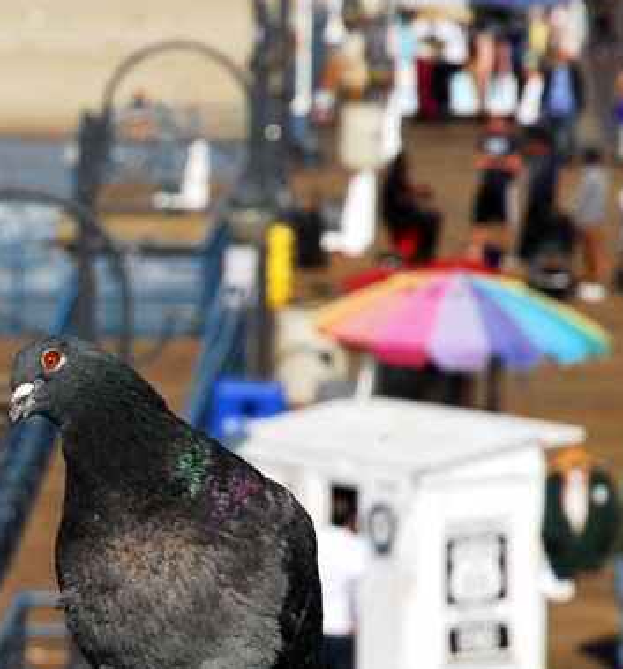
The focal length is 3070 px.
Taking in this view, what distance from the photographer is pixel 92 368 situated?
4.22 metres

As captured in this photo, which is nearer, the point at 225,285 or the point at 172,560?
the point at 172,560

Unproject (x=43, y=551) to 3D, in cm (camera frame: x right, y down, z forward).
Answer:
(-187, 151, 2139)

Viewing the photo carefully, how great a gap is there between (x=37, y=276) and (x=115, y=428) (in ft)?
164

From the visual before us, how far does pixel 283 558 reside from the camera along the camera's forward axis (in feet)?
14.7

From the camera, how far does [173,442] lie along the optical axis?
432 centimetres

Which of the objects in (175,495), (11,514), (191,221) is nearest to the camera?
(175,495)

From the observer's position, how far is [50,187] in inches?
2854

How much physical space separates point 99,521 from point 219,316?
19.0 m

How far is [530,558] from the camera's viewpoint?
16178mm

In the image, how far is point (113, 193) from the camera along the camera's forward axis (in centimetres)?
3524

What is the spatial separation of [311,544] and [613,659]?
46.5ft

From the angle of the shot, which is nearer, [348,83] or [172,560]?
[172,560]

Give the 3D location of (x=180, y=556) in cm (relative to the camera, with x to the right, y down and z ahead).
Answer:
(-19, 32, 441)

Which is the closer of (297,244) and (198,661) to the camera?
(198,661)

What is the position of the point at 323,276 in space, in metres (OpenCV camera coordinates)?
(0.11, -0.53, 28.20)

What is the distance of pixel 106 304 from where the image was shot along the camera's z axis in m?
32.7

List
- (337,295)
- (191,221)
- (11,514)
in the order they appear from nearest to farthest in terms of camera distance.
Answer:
(11,514)
(337,295)
(191,221)

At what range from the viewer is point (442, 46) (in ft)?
124

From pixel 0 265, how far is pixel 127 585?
4909cm

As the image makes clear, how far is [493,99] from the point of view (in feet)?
118

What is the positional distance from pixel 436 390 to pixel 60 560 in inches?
612

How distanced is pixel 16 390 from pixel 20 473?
17762 millimetres
